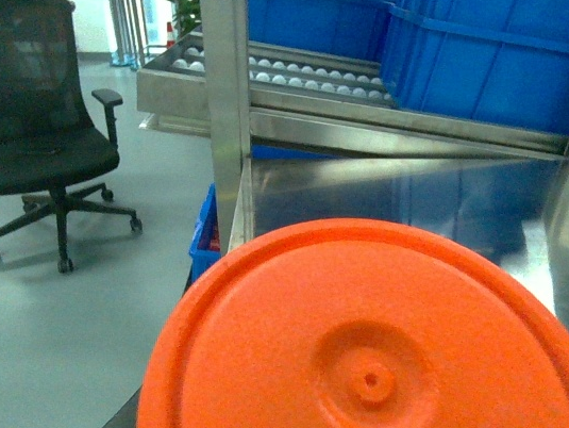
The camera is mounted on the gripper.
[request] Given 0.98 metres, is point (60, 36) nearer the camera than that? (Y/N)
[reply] N
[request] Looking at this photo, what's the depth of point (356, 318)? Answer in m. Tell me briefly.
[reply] 0.085 metres, roughly.
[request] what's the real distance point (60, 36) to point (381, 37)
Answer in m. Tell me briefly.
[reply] About 1.373 metres, straight-line.
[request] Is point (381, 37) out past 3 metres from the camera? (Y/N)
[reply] N
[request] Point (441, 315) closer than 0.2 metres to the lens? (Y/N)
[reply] Y
